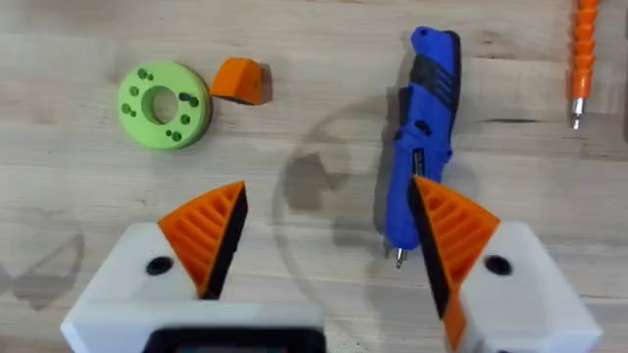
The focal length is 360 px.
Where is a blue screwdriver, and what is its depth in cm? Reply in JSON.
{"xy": [430, 96], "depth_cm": 31.7}
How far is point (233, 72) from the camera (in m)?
0.296
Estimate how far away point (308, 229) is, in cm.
37.5
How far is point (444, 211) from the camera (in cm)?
14.8
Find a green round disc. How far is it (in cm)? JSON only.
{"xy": [158, 75], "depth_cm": 34.7}
